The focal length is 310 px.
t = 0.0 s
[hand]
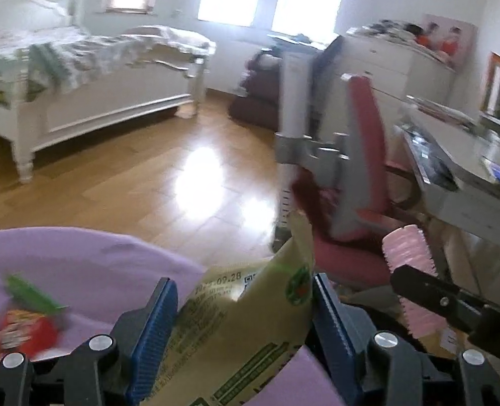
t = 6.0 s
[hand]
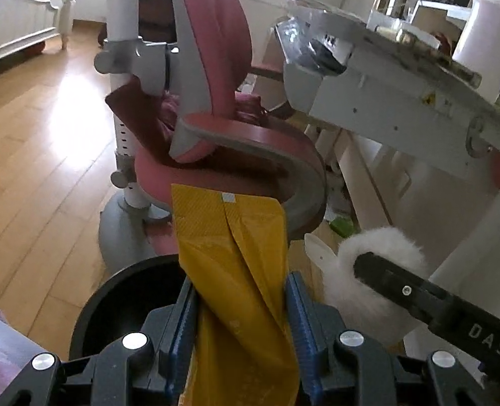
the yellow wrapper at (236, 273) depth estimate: 109 millimetres
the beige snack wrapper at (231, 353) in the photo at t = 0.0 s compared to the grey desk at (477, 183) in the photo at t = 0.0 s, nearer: the beige snack wrapper
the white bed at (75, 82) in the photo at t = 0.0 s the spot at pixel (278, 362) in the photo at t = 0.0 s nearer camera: the spot at pixel (278, 362) in the photo at t = 0.0 s
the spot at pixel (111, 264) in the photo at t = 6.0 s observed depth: 727 millimetres
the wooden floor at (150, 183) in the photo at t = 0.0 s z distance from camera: 1629 millimetres
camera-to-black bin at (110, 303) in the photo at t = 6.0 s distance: 295 millimetres
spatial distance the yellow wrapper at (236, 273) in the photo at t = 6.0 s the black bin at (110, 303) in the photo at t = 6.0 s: 250 millimetres
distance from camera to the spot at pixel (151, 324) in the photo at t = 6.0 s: 86 millimetres
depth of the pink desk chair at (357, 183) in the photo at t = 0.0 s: 639 millimetres
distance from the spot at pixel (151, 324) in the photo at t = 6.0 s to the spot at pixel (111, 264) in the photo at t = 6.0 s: 728 millimetres
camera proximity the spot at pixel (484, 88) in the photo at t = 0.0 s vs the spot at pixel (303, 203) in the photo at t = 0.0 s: the spot at pixel (303, 203) in the photo at t = 0.0 s
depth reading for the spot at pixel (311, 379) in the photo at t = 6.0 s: 70 millimetres
